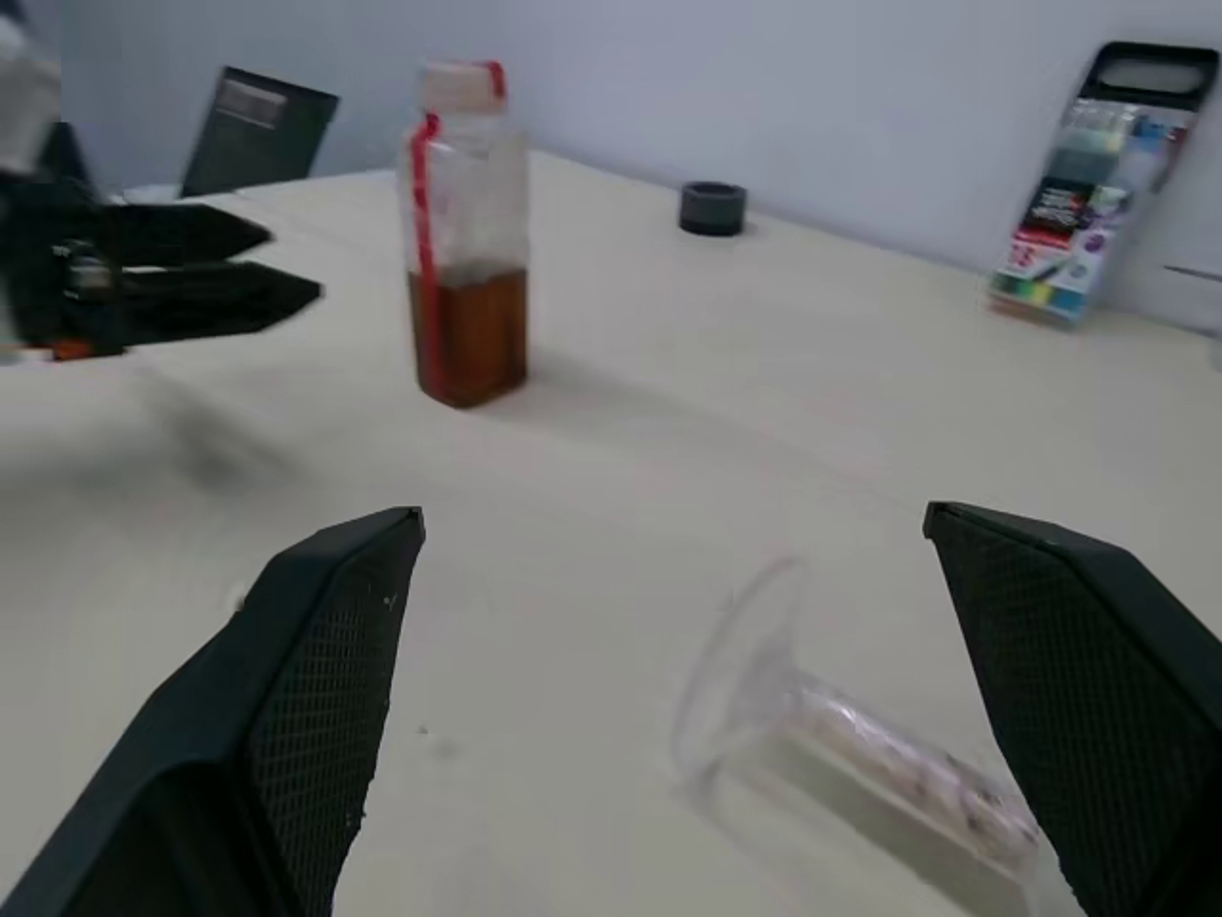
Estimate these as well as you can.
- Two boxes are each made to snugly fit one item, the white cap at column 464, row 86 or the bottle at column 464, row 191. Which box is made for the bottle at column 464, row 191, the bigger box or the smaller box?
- the bigger box
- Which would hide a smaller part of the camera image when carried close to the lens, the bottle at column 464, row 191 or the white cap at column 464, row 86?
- the white cap
